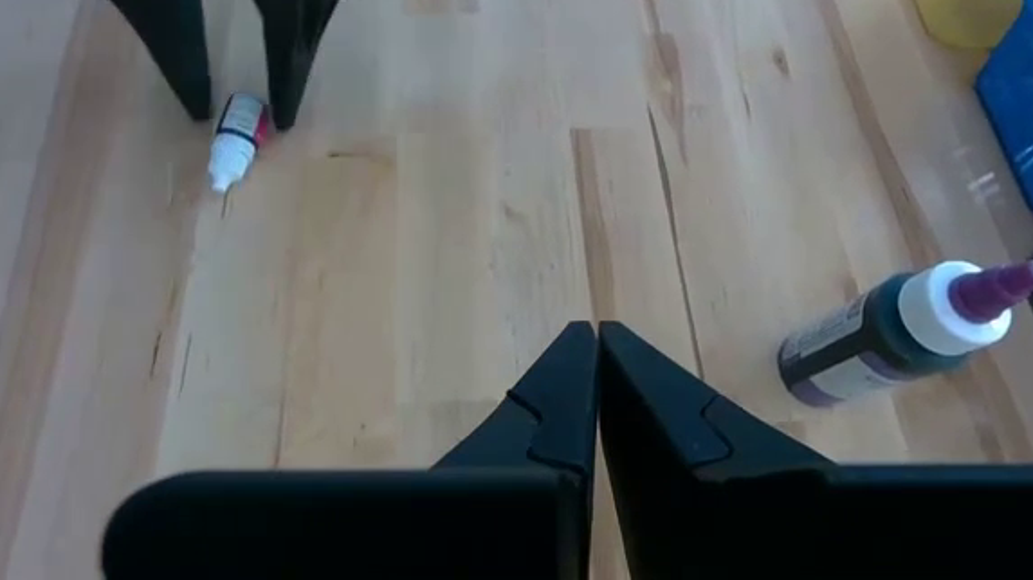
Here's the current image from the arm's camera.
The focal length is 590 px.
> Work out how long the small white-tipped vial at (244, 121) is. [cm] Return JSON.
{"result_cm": 4.8}
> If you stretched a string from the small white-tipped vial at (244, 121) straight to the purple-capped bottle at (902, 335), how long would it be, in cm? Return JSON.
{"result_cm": 28.3}
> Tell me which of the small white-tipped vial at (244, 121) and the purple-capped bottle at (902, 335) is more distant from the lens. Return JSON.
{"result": "small white-tipped vial"}
